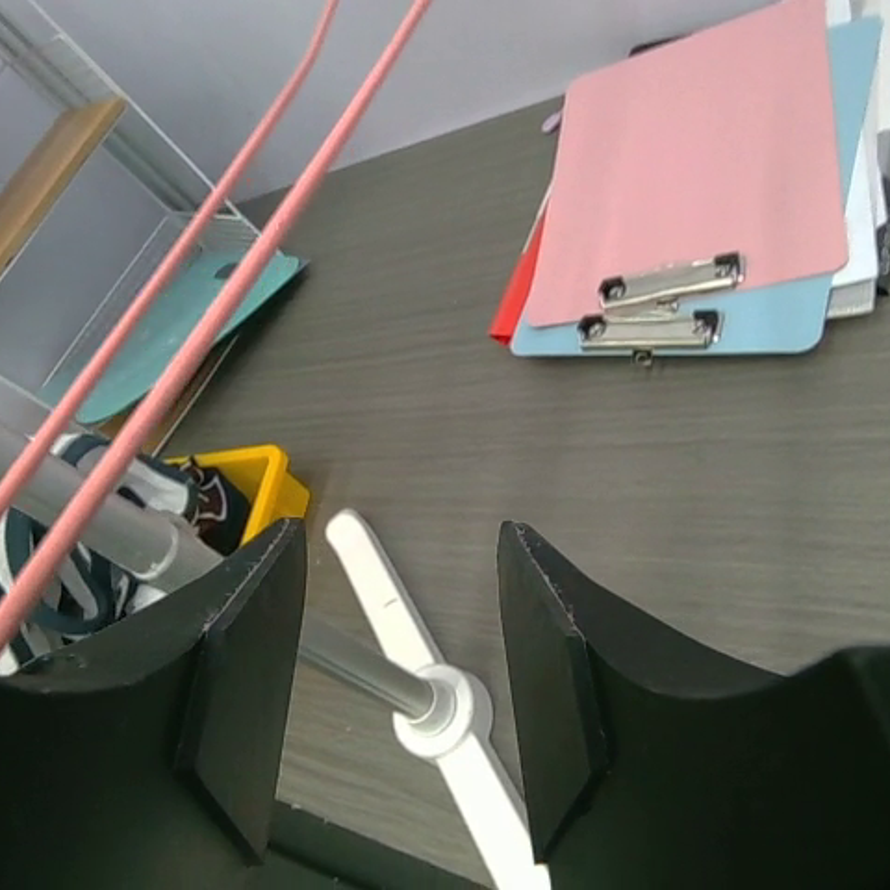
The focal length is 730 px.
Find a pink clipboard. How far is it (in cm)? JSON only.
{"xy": [696, 143], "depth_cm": 57.0}
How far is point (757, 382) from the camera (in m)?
0.463
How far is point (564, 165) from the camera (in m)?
0.645
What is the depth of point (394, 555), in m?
0.559
